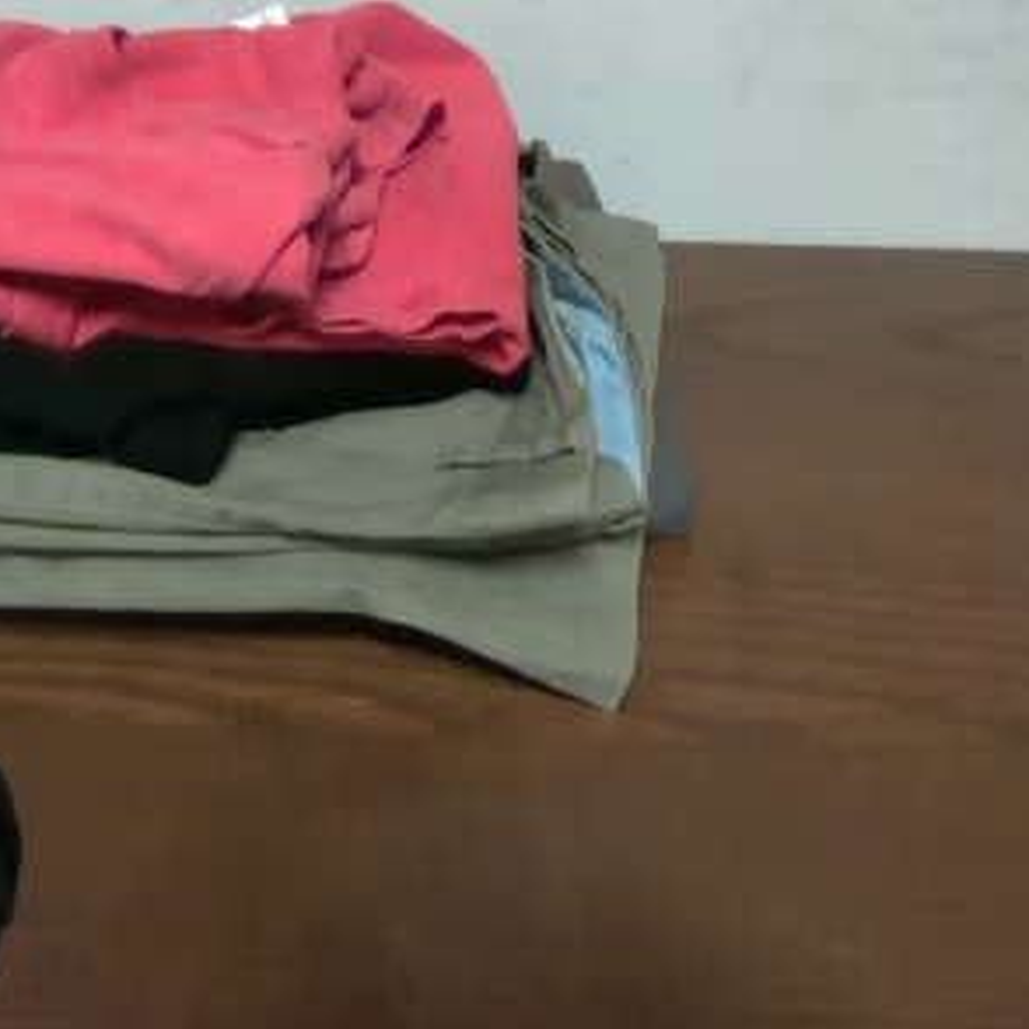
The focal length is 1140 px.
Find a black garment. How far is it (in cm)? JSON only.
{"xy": [138, 400], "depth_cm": 33.4}
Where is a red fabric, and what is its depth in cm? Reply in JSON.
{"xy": [232, 187], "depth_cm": 33.5}
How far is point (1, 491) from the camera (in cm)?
32.0
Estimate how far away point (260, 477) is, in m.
0.337
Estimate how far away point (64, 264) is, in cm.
31.6
